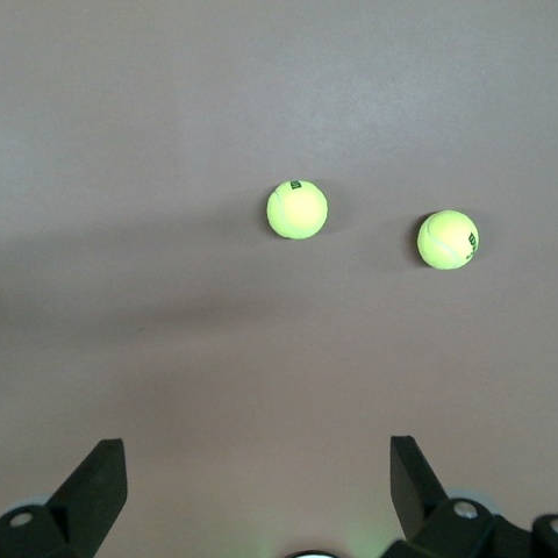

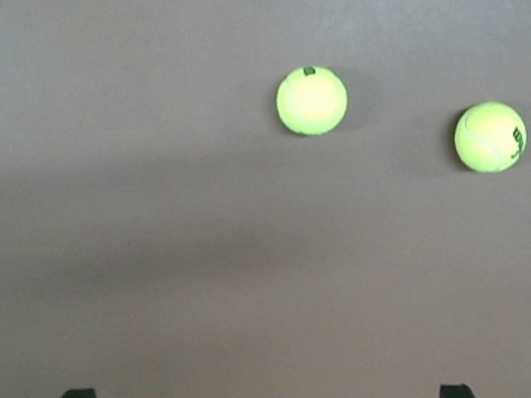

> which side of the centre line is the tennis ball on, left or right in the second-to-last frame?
Right
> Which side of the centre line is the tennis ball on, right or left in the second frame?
Right
